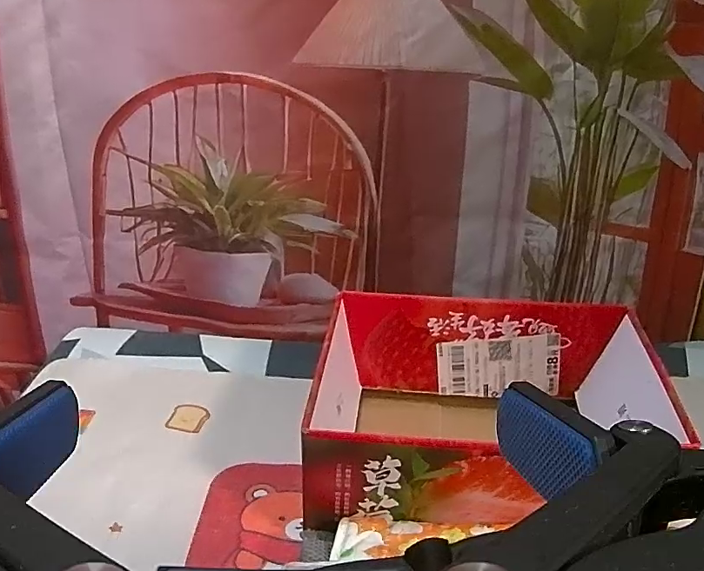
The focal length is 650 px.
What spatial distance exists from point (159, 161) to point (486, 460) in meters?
0.594

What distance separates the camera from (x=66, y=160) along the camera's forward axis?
0.827 m

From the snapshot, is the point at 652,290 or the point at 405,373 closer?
the point at 405,373

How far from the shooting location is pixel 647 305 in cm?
88.7

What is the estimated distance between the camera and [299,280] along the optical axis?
0.894m

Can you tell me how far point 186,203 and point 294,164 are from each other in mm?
158

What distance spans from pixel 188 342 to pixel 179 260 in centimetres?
15.5

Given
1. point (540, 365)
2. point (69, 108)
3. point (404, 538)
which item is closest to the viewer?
point (404, 538)

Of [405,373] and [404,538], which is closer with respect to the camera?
[404,538]

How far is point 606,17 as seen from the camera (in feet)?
2.345

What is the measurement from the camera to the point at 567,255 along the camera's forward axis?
2.825 feet

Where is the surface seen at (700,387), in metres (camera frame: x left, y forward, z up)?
(-0.404, 0.670, -0.124)

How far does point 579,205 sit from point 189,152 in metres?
0.521

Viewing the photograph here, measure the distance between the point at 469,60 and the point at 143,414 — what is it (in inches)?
21.88

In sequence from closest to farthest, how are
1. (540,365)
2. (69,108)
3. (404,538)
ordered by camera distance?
(404,538) < (540,365) < (69,108)

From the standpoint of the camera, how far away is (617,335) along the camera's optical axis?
615mm

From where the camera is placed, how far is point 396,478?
0.455m

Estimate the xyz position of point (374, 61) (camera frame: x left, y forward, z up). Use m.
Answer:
(-0.031, 0.756, 0.270)

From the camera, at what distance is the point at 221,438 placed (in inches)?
24.47

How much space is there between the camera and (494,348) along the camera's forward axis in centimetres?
64.2

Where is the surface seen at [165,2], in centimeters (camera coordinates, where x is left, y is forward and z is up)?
(22.6, 72.6, 35.0)

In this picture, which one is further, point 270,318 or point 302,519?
point 270,318

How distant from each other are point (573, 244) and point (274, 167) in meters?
0.417
